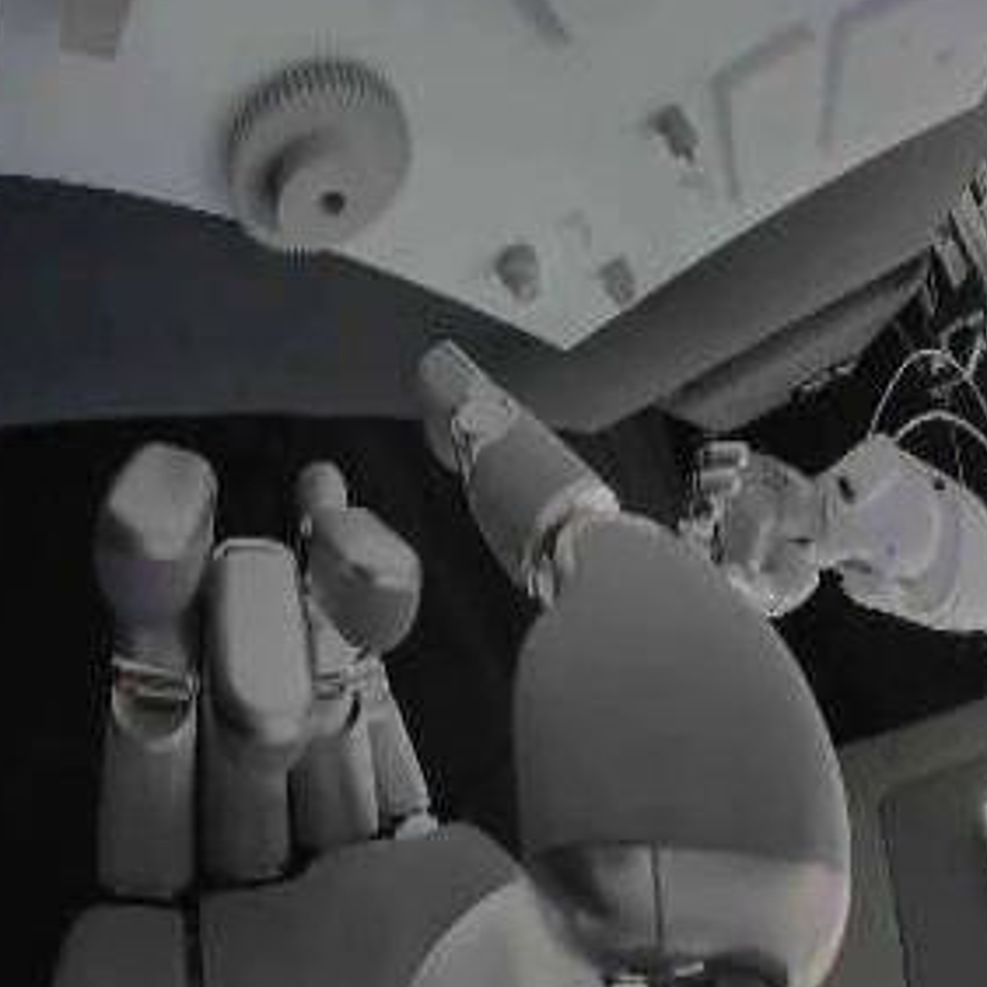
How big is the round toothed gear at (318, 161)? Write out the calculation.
Physical size ≈ 4.8 cm
Edges: (318, 61), (318, 246)
Apparent size = 246 - 61 = 185 px
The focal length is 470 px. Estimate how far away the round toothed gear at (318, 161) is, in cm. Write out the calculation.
Depth = focal length · physical size / apparent size = 470 · 4.8 / 185 = 12.2 cm
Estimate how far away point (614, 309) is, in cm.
33.6
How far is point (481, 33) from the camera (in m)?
0.109
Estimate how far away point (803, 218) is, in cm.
28.6
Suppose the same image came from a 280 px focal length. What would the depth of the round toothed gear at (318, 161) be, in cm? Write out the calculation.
Depth = focal length · physical size / apparent size = 280 · 4.8 / 185 = 7.3 cm
